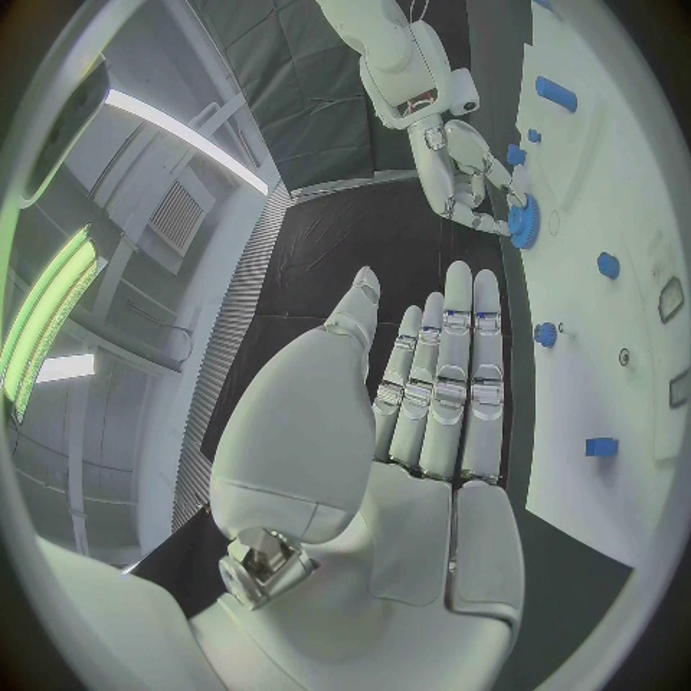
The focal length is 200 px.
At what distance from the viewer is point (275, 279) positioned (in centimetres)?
110.5

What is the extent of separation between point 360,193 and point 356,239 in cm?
32.7

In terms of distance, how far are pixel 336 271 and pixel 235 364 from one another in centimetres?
71.7

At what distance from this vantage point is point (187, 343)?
127.8 cm

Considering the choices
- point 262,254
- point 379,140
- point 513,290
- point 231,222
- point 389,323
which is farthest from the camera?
point 231,222

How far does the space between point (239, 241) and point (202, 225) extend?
749 millimetres

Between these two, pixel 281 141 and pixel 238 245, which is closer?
pixel 281 141

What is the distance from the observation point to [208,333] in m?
1.238

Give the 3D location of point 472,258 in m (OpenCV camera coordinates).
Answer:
(0.520, -0.297, 0.695)

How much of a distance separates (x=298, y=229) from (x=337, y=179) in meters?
0.380

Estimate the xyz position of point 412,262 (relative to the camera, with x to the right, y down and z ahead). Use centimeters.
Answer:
(27.5, -29.2, 79.2)

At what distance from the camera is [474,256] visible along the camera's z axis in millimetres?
695

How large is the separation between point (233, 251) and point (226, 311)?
50.7cm

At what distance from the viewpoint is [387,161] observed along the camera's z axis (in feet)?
3.321

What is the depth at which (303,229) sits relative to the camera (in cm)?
114.7

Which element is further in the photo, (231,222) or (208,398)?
(231,222)

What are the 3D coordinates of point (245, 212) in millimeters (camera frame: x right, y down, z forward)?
(-1002, -1045, 1579)

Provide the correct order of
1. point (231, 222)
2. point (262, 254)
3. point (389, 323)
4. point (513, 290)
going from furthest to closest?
point (231, 222) > point (262, 254) > point (389, 323) > point (513, 290)

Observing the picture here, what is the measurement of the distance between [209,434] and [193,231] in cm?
154.3

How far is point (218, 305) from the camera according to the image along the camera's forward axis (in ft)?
4.221

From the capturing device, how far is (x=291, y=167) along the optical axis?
1.084 meters

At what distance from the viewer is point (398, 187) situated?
3.179 ft

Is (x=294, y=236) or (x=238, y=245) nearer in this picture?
(x=294, y=236)
